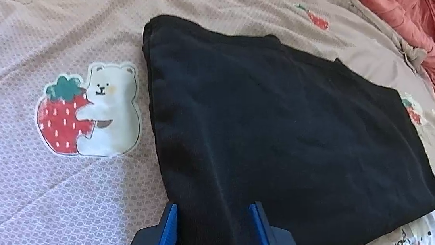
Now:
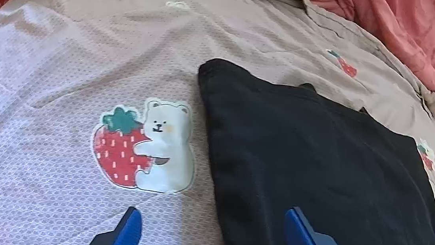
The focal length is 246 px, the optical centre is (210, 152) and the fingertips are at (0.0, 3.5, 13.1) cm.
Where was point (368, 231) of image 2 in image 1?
[351, 186]
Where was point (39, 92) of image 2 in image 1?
out of view
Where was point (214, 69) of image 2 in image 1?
[159, 24]
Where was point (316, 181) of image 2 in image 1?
[281, 131]
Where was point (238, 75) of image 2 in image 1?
[186, 28]
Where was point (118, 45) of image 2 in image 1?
[64, 18]
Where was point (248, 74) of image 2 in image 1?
[198, 27]
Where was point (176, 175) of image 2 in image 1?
[119, 136]
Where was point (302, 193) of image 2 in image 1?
[264, 144]
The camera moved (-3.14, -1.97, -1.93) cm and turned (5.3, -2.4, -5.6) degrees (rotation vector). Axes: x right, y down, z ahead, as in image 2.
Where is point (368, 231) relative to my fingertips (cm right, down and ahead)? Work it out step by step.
In image 1: (351, 186)
Lens distortion: too large to triangulate
Depth by eye ≈ 20.5 cm
Right of the camera ≈ 16.3 cm
Down from the camera ≈ 8.1 cm
Offset = (right, down, depth) − fingertips = (16.3, 8.1, 20.5) − (0.0, 3.5, 13.1) = (16.3, 4.6, 7.4) cm
Between the fingers? no
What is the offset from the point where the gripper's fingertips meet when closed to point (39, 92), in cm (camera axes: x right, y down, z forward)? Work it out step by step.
In image 1: out of view, so can't triangulate
Depth by eye ≈ 17.6 cm
Right of the camera ≈ -15.3 cm
Down from the camera ≈ -5.3 cm
Offset = (right, down, depth) − fingertips = (-15.3, -5.3, 17.6) − (0.0, 3.5, 13.1) = (-15.3, -8.8, 4.5) cm
Between the fingers? no
